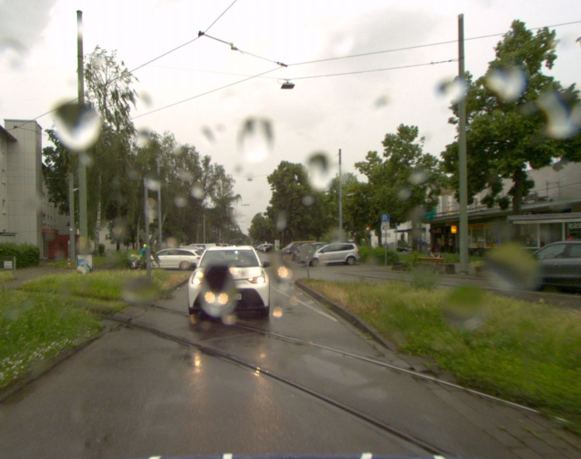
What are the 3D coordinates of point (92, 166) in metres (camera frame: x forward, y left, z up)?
(27.74, 14.26, 4.47)

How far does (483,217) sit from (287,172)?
27.2m

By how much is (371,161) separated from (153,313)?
129 feet

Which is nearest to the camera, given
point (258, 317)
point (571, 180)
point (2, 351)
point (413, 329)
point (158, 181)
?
point (2, 351)

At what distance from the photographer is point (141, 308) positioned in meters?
10.3

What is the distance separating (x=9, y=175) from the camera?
3384cm

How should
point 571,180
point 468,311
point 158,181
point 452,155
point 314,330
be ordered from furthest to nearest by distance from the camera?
point 158,181
point 571,180
point 452,155
point 314,330
point 468,311

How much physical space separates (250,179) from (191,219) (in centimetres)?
2287

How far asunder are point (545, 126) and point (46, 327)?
77.2 feet

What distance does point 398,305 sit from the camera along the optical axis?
7.95 m

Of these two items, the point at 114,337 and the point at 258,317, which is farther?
the point at 258,317

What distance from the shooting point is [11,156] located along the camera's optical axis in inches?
1340

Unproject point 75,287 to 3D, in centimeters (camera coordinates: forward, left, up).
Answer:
(1309, 746, -197)

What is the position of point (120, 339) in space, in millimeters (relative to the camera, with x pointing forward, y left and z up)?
(6963, 3103, -1974)

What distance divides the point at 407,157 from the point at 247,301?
31.8 metres

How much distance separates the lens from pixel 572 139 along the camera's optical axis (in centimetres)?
2453

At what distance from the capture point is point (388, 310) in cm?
789

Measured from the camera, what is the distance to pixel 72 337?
20.4ft

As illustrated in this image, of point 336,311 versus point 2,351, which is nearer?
point 2,351

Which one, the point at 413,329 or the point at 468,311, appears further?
the point at 468,311

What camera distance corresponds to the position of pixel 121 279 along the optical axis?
13.1 metres

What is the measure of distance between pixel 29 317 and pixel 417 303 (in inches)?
270

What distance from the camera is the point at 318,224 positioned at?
2582 inches
